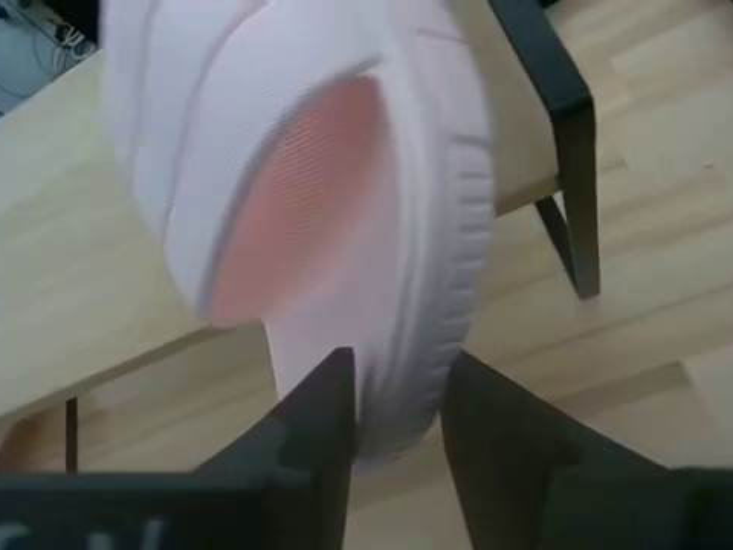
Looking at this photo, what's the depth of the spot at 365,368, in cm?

I'd estimate 9.7 centimetres.

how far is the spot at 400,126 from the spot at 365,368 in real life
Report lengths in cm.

4.6 centimetres

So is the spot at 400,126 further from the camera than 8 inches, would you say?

no

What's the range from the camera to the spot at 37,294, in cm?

24.2 centimetres from the camera.

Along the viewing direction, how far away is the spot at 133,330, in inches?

It's 8.2 inches away.

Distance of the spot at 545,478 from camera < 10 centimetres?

yes

